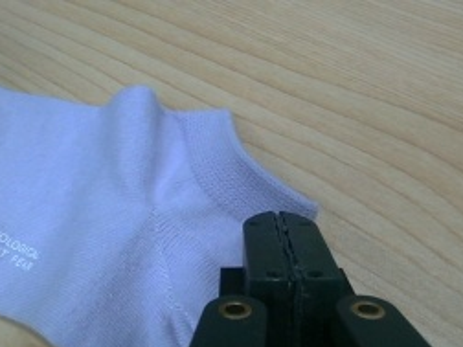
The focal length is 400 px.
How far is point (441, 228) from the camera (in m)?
0.11
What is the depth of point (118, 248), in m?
0.10
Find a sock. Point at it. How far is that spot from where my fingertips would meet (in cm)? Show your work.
Where the fingertips would meet: at (273, 243), depth ≈ 11.2 cm
Sock: at (59, 208), depth ≈ 11.8 cm
Ahead = object depth − fingertip depth = 11.8 − 11.2 = 0.6 cm
Right of the fingertips ≈ -6.3 cm
Down from the fingertips ≈ -1.0 cm
Distance = √(ahead² + right² + down²) = √(0.6² + (-6.3)² + (-1.0)²) = 6.4 cm
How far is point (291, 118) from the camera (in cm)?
14.1
